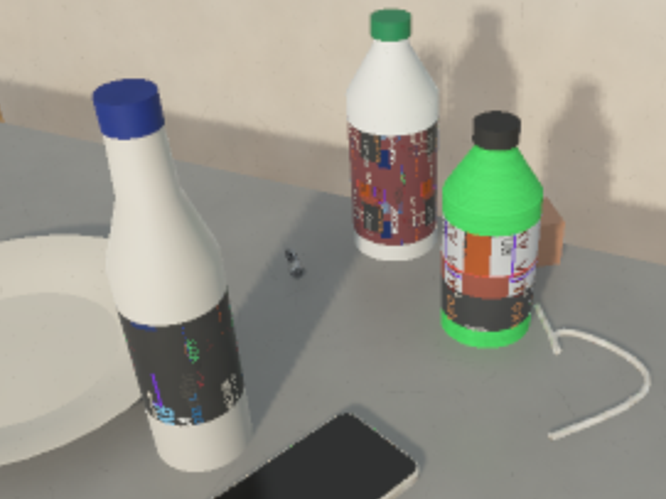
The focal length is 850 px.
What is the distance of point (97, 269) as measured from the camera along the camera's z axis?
68.1 cm

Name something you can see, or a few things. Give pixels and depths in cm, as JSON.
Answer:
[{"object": "bottle", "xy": [170, 288], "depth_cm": 43.9}]

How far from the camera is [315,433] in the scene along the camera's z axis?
0.52 m

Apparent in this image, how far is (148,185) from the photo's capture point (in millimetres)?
423

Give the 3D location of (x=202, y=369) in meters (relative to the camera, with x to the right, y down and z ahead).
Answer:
(-0.071, 0.067, 0.474)

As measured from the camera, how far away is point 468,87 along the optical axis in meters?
1.00

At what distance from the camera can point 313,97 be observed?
1.11 meters

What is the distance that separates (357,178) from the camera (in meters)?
0.66

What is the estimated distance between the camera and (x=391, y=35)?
60.5cm

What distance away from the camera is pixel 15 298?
0.67 metres
